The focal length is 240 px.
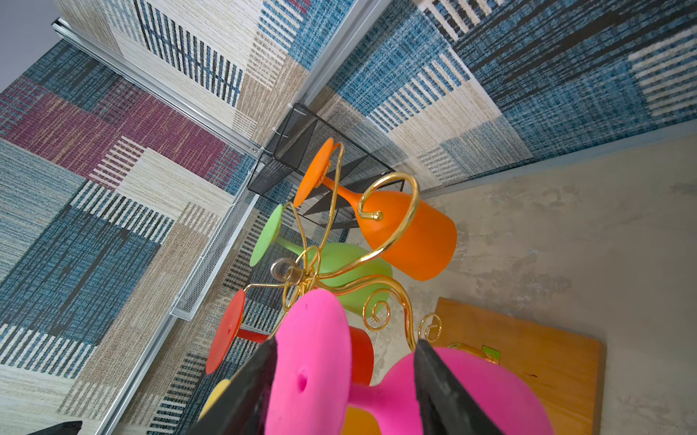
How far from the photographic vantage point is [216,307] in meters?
0.737

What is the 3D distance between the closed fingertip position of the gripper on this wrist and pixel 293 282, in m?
0.120

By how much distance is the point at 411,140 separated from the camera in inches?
21.53

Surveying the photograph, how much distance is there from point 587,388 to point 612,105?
0.343 metres

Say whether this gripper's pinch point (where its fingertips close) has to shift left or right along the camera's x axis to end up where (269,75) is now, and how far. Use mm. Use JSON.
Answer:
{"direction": "left", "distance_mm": 158}

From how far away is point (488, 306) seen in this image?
15.38 inches

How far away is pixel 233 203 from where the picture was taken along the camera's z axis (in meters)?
0.762

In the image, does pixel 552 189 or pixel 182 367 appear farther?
pixel 182 367

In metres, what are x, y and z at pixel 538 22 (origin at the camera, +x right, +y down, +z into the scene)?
(0.236, -0.219, 0.297)

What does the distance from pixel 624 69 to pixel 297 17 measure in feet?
1.475

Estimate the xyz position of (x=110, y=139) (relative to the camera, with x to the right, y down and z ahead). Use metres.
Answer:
(-0.626, -0.190, 0.655)

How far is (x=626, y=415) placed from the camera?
240mm

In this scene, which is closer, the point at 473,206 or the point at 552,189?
the point at 552,189

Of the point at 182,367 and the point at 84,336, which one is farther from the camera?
the point at 182,367

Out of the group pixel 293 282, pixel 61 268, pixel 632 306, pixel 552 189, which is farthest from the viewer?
pixel 61 268

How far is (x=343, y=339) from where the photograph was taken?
9.2 centimetres

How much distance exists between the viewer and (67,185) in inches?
23.68

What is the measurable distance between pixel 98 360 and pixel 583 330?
3.132ft

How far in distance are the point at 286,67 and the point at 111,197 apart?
1.862ft

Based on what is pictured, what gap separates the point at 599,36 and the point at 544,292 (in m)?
0.303

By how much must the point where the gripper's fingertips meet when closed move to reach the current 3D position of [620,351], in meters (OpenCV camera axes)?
(0.296, 0.086, 0.167)

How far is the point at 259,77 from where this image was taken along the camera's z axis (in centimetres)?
53.7

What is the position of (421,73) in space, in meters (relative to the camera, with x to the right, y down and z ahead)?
(0.127, -0.221, 0.407)

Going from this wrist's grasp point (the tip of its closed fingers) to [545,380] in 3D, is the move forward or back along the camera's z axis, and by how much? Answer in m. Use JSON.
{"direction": "forward", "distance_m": 0.188}

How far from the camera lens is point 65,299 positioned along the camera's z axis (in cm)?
57.8

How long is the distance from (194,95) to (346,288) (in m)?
0.736

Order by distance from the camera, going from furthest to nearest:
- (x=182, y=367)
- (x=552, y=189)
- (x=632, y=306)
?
(x=182, y=367)
(x=552, y=189)
(x=632, y=306)
